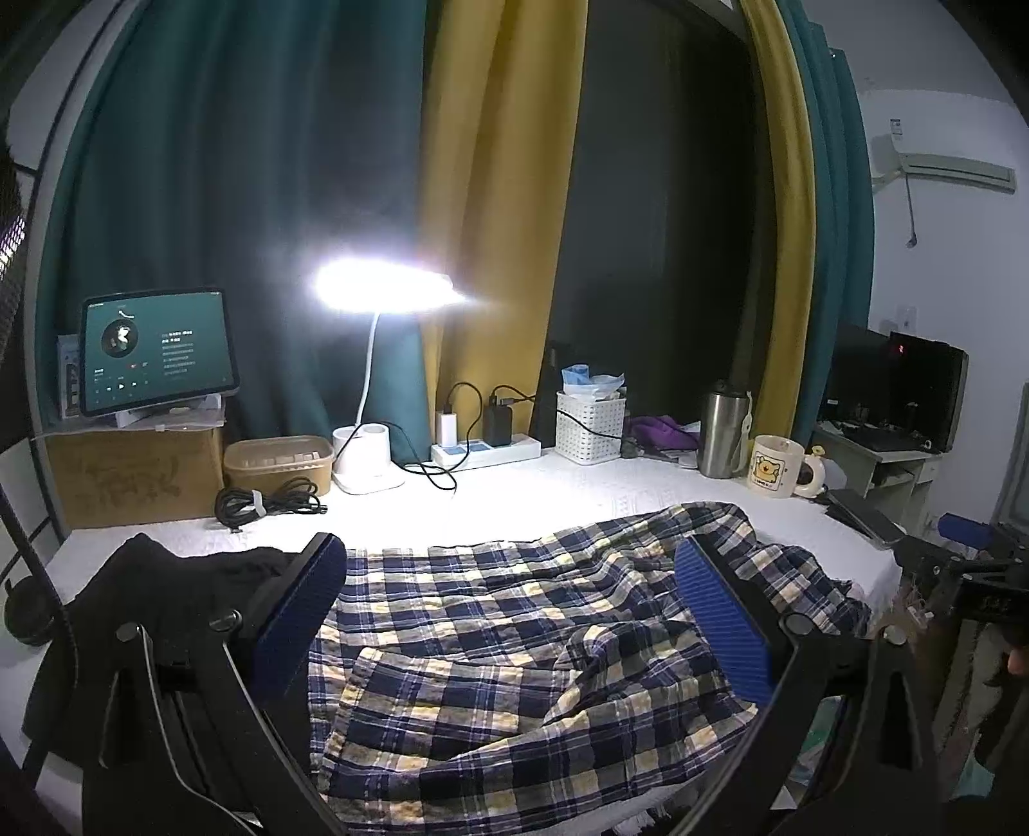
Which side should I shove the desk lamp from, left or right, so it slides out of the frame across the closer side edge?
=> right
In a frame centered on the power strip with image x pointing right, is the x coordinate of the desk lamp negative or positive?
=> negative
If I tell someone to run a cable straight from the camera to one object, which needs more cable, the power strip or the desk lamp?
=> the power strip
